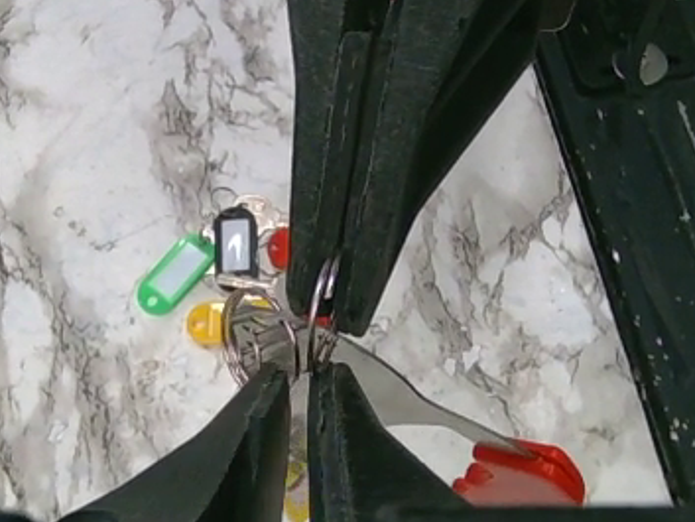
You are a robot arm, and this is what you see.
Question: Tell me the distance between pixel <487, 264> and pixel <105, 296>. Measure in inches.
Answer: 8 inches

Question: how far is pixel <146, 67> from pixel <130, 164> in real life
Measure in inches.
Answer: 3 inches

Question: If you stretched a string from pixel <38, 377> straight to pixel <209, 144>, how long would it be (inches)?
Answer: 6 inches

Question: How far away from the viewer does pixel <146, 67> sit (inches)?
Answer: 18 inches

Question: From the camera, how far is pixel <487, 264> (inches)?
Answer: 15 inches

Question: How far back from the lens is pixel <571, 190> (inches)?
Answer: 16 inches

Question: What depth does the camera see pixel <105, 296> at (inches)?
Answer: 15 inches

Question: Range to pixel <38, 377> (inches)?
Answer: 15 inches

